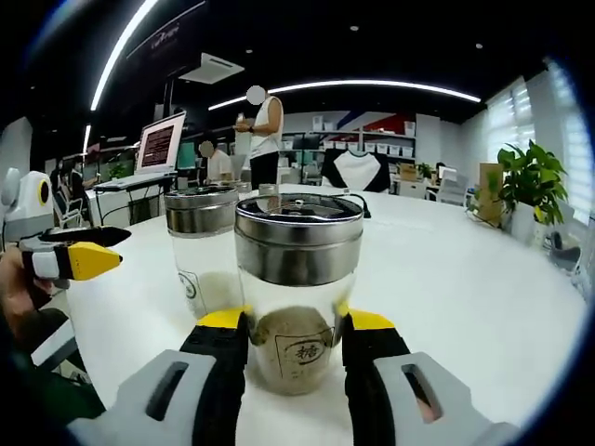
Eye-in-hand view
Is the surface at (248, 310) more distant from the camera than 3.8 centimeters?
Yes.

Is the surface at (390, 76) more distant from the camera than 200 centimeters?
Yes.

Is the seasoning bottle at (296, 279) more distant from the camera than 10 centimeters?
No.

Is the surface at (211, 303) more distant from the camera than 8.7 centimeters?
Yes.

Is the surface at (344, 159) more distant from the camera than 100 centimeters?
Yes.

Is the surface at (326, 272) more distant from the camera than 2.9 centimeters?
Yes.

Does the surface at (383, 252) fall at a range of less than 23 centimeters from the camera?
No.

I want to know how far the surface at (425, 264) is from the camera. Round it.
26 centimeters.

